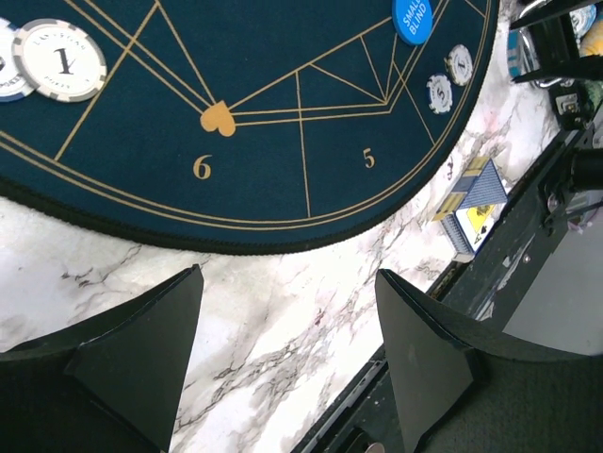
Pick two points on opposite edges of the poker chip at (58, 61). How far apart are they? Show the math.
Real span ≈ 4.0 cm
Edge pixels: (42, 94), (76, 26)
Apparent span = sqrt((76 - 42)^2 + (94 - 26)^2) = 76 px
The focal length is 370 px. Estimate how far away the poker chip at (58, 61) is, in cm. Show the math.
Depth = focal length * real span / apparent span = 370 * 4.0 / 76 = 19.5 cm
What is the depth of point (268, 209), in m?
0.269
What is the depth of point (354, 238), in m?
0.325
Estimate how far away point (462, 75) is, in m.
0.384
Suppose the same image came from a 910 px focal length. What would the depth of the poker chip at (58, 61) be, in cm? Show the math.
Depth = focal length * real span / apparent span = 910 * 4.0 / 76 = 47.9 cm
